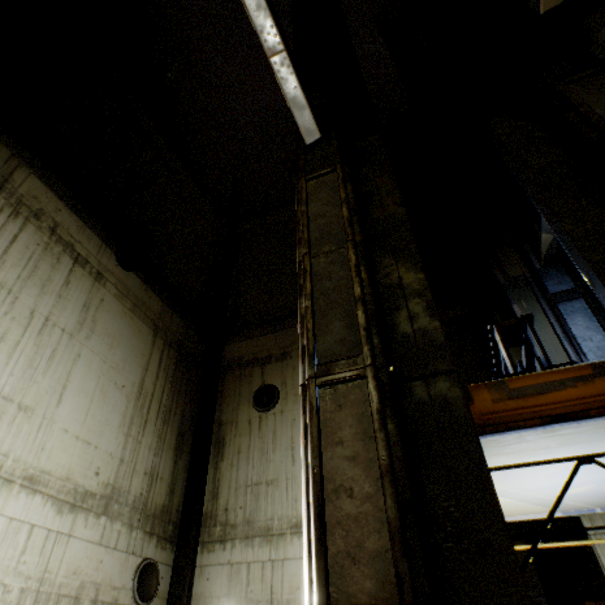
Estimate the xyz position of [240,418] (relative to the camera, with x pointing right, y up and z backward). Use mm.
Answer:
(-1766, -3188, -11715)

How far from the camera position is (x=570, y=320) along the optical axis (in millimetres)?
7218

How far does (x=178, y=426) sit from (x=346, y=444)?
9124 mm

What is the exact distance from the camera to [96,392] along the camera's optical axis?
883cm

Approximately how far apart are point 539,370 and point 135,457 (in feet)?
28.1

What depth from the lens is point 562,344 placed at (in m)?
6.86

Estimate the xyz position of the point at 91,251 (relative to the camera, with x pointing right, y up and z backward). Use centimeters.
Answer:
(-504, 122, -964)

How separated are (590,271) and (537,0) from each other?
11.1ft

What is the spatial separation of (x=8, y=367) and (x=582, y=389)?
821 cm

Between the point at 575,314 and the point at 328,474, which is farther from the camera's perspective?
the point at 575,314

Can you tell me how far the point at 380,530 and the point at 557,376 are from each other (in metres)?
2.02

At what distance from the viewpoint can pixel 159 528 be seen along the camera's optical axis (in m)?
9.64

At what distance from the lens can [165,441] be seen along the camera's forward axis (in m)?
10.5

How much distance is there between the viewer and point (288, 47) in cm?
511

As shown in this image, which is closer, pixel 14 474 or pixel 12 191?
pixel 14 474

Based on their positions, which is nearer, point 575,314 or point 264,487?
point 575,314

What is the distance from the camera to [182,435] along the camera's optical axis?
11259 millimetres

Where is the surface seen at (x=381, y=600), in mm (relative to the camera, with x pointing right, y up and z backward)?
(444, -1693, -2514)

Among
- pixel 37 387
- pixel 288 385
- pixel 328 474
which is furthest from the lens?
pixel 288 385

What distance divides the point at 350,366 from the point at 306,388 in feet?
1.40

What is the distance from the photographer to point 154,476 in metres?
9.87

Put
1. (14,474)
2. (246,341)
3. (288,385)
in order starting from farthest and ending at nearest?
(246,341) > (288,385) > (14,474)

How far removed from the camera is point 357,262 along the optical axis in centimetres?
412
